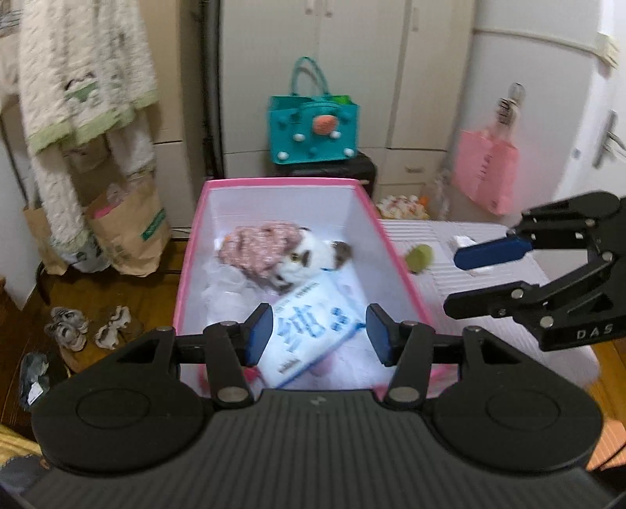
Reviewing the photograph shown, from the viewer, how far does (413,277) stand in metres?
0.413

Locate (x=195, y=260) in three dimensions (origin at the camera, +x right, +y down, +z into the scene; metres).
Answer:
(-0.119, 0.019, 0.271)

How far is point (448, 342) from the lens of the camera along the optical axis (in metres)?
0.094

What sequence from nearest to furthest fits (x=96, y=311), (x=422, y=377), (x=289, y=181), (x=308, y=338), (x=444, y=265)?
1. (x=422, y=377)
2. (x=308, y=338)
3. (x=289, y=181)
4. (x=444, y=265)
5. (x=96, y=311)

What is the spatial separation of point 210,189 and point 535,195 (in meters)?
1.010

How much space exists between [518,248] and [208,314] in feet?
0.968

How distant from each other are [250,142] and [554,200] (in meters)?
1.121

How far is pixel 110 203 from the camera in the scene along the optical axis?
883 millimetres

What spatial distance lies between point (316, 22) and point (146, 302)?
50.75 inches

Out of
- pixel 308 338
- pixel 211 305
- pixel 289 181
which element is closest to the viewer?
pixel 308 338

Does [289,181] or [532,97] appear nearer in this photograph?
[289,181]

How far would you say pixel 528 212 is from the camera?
0.181 metres

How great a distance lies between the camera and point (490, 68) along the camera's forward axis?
912 mm

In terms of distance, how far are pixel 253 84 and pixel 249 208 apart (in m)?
0.738

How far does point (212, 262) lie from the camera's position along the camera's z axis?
32.6cm

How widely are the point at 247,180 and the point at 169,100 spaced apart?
35.33 inches

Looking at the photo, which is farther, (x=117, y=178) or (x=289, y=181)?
(x=117, y=178)

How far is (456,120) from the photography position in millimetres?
1202

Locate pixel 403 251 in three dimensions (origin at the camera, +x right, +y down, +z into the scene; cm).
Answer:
(14.1, 1.6, 45.8)

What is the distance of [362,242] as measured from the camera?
1.236ft

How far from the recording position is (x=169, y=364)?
7.1cm

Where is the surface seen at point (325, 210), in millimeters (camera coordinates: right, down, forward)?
(14, -44, 418)

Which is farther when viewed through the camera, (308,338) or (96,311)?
(96,311)
